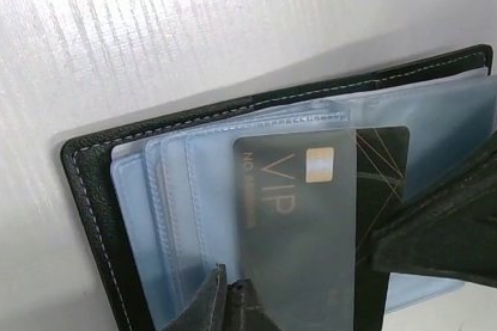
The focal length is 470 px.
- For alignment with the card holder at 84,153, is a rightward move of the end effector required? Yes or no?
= no
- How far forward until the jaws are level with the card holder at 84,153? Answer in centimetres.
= 1.8
